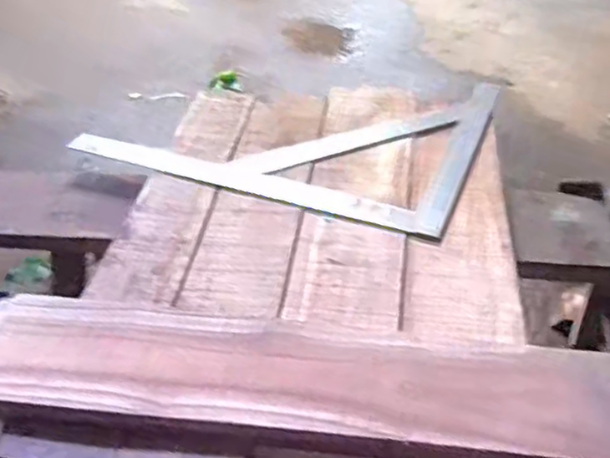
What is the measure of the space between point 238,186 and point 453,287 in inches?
13.74

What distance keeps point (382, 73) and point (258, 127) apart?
1.25 m

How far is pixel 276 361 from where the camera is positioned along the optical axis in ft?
2.06

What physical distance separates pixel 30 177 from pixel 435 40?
1711mm

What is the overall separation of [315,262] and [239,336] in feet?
0.53

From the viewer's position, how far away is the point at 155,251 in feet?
2.62

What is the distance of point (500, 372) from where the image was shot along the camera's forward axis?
601 millimetres

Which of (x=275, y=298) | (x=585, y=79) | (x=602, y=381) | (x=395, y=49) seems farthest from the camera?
(x=395, y=49)

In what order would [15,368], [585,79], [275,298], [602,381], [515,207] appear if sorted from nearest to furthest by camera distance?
[602,381], [15,368], [275,298], [515,207], [585,79]

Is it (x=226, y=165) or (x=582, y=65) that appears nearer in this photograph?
(x=226, y=165)

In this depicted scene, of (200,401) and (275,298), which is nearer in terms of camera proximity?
(200,401)

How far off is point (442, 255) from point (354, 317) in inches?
5.98

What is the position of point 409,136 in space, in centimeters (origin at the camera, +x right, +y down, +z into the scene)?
(16.3, -14.4, 96.9)

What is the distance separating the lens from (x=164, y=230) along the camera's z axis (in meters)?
0.83

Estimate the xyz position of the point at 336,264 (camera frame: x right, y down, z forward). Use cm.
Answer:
(3.9, 4.4, 76.9)

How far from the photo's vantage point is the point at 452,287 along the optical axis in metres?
0.74

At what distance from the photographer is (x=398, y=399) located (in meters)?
0.59

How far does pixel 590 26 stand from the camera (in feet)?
7.46

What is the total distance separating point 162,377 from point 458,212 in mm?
437

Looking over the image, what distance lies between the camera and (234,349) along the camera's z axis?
64.3 centimetres

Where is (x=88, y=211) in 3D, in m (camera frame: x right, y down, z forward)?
(-0.351, -0.028, 1.008)

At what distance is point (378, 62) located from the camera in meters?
2.25

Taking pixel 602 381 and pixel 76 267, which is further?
pixel 76 267
